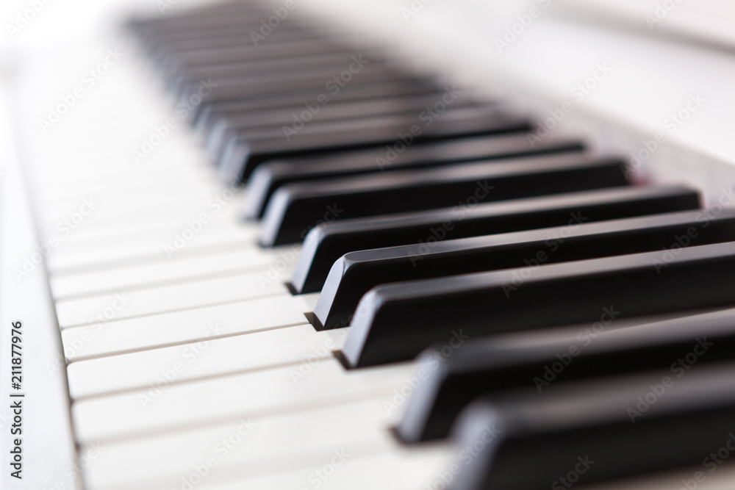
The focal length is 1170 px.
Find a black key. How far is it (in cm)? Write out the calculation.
Pixel: (479, 222)
Edge pixels: (300, 254), (697, 192)
Apparent size = √((697 - 300)² + (254 - 192)²) = 402 px
Real size ≈ 8.0 cm
Depth = focal length × real size / apparent size = 1170 × 8.0 / 402 = 23.3 cm
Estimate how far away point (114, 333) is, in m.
0.212
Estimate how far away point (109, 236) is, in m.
0.264
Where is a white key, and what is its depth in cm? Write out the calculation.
Pixel: (228, 400)
Edge pixels: (75, 421), (410, 371)
Apparent size = √((410 - 75)² + (421 - 371)²) = 339 px
Real size ≈ 5.4 cm
Depth = focal length × real size / apparent size = 1170 × 5.4 / 339 = 18.6 cm
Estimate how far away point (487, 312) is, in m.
0.194
